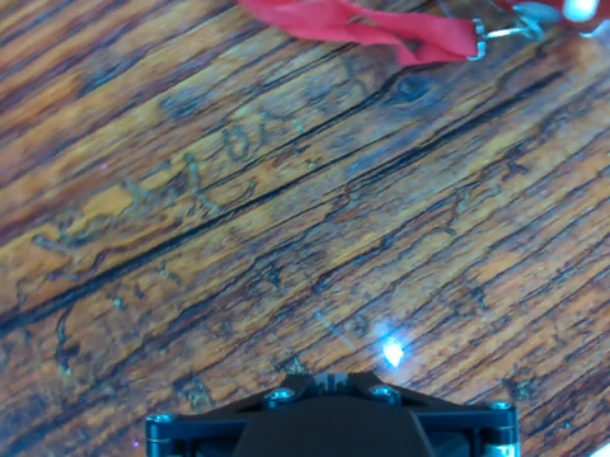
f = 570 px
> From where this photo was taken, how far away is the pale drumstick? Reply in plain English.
I can't answer that: there isn't a pale drumstick in the photo.
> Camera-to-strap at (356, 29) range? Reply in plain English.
Approximately 421 millimetres.
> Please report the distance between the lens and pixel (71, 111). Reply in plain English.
442 millimetres or so.
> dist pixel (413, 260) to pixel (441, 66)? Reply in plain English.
150 millimetres
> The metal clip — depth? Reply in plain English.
421 millimetres, roughly.
